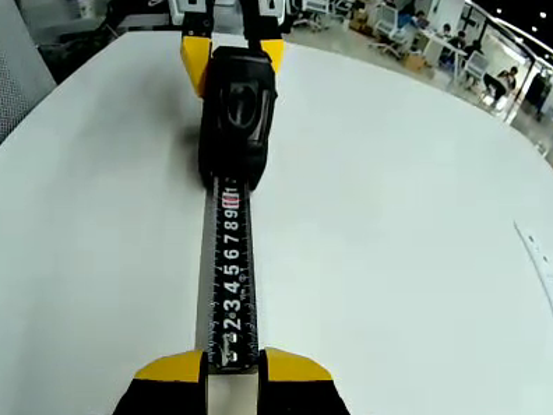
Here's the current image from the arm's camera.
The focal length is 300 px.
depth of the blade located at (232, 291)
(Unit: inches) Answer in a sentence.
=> The range from the camera to the blade located at (232, 291) is 5.5in.
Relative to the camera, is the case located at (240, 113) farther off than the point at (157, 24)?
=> no
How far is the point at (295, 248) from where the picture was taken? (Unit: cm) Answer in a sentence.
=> The depth of the point at (295, 248) is 18.6cm.
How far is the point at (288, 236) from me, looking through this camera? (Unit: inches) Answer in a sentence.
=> The distance between the lens and the point at (288, 236) is 7.5in.
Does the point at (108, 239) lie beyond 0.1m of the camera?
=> yes
